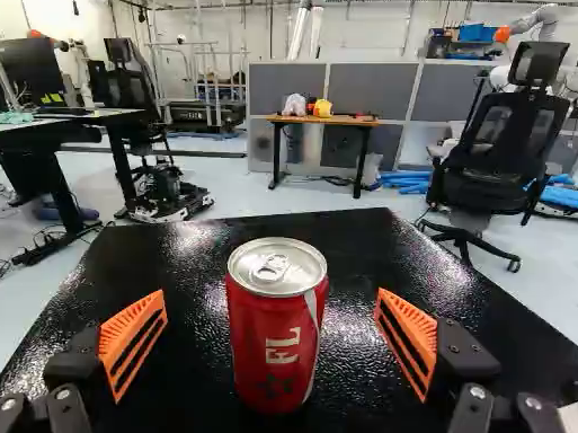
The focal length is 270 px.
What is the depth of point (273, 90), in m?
2.840
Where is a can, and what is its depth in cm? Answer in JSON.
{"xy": [278, 347], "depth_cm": 14.7}
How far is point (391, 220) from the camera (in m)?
0.432
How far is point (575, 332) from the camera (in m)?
1.255
